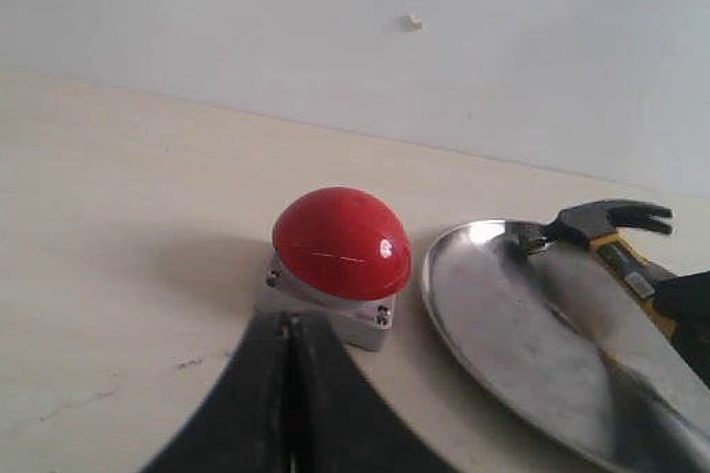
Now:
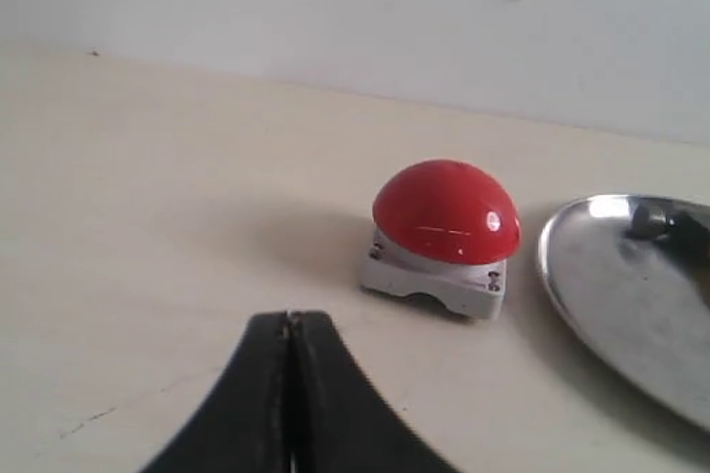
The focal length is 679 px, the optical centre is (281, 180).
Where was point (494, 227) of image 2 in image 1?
[387, 254]
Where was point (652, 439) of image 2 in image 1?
[520, 454]
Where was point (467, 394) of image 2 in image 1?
hidden
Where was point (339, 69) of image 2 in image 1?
[241, 90]
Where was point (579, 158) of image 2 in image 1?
[463, 183]
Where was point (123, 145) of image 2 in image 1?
[14, 163]
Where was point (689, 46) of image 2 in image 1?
[562, 82]
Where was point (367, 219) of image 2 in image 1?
[264, 243]
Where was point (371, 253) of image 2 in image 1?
[268, 280]
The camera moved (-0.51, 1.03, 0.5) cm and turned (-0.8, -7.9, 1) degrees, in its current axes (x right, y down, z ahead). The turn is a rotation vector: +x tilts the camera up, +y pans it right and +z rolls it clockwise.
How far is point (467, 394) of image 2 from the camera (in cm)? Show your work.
Match in image 1: hidden, so can't triangulate
Depth by eye ≈ 35.7 cm
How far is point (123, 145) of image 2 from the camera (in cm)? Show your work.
Match in image 1: (14, 163)
Lens distortion: small
Corrected for the turn = (14, 163) rotated by (0.8, 7.9, -1) degrees = (117, 158)
Shift in y = 158 - 145 = 13 px
Pixels from centre = 158 - 180 = -22 px
Depth = (focal length * move down - pixels from centre * move ahead) / shift = (679 * 1.03 - (-22) * 0.5) / 13 = (699.37 - (-11)) / 13 = 710.37 / 13 = 54.6 cm
